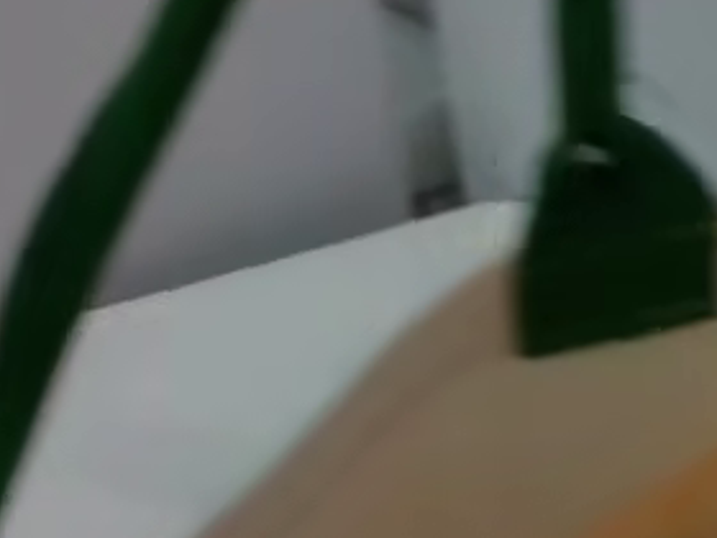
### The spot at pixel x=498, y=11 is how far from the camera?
849 millimetres, roughly.

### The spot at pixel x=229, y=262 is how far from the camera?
915 millimetres, roughly.

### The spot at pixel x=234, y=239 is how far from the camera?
916 millimetres, roughly.

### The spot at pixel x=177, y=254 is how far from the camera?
905 millimetres, roughly.

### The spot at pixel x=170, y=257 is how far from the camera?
904 millimetres, roughly.

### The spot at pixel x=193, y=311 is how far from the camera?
815 millimetres, roughly.

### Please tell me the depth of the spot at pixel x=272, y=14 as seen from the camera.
895 millimetres or so.

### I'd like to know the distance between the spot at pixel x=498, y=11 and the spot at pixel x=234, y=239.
That's roughly 203 millimetres.

